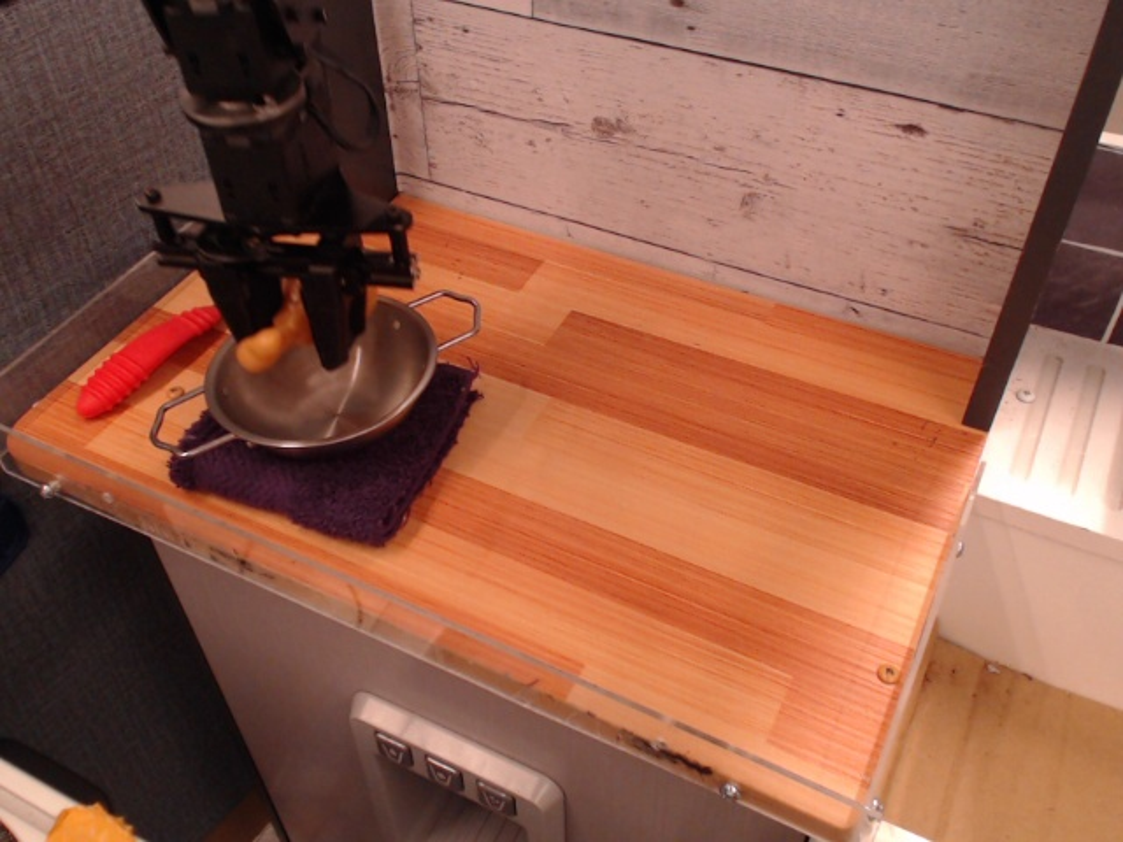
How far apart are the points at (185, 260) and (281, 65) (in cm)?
9.3
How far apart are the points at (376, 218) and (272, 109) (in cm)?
5.2
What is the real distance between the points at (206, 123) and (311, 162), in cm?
4.7
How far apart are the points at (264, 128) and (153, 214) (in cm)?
7.6
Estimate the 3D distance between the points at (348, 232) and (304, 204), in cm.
2.0
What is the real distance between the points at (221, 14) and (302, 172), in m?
0.064
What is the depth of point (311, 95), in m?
0.376
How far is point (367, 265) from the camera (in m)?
0.390
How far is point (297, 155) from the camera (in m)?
0.370
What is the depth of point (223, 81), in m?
0.340
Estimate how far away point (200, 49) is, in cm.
33.4
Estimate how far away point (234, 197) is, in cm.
37.2
